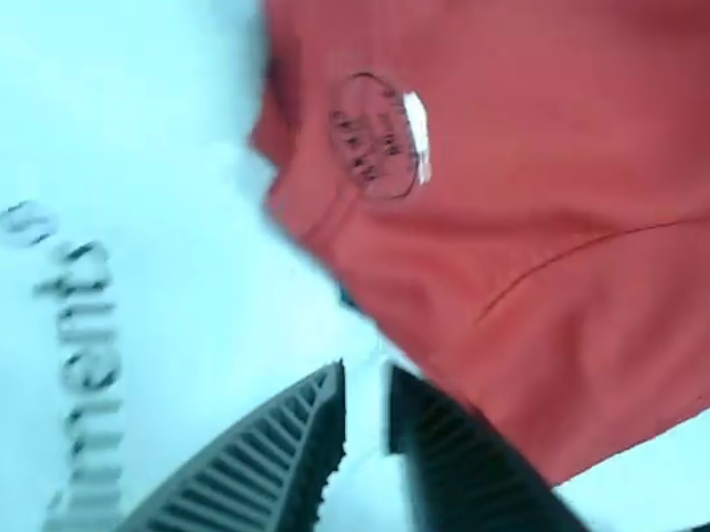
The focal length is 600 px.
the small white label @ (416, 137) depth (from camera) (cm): 19
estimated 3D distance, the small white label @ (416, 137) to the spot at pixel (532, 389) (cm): 10
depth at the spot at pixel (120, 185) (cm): 18
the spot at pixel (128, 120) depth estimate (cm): 19
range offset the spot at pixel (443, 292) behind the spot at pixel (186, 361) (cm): 3
